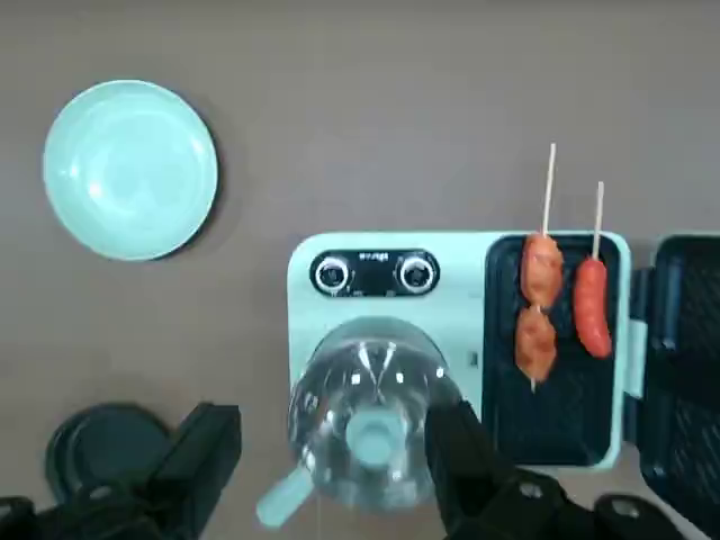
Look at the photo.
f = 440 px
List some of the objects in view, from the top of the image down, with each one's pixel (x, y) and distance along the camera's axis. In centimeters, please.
mint green plate: [131, 171], 50.0 cm
meat skewer: [541, 264], 42.6 cm
meat skewer: [590, 289], 42.5 cm

